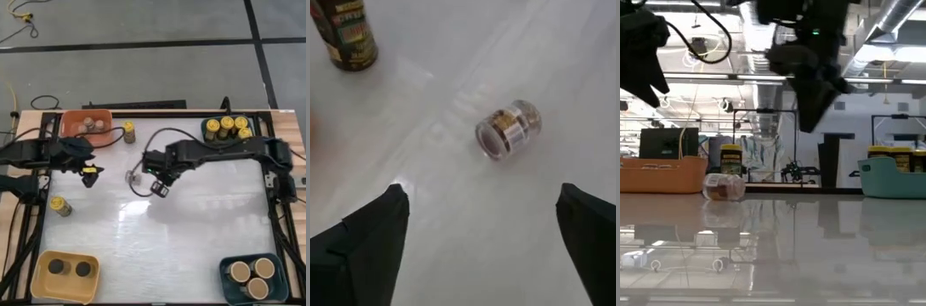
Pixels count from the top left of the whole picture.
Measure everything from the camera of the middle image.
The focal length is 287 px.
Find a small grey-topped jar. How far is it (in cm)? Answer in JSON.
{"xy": [508, 128], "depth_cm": 25.1}
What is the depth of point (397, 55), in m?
0.311
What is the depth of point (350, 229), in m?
0.069
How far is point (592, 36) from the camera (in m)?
0.355
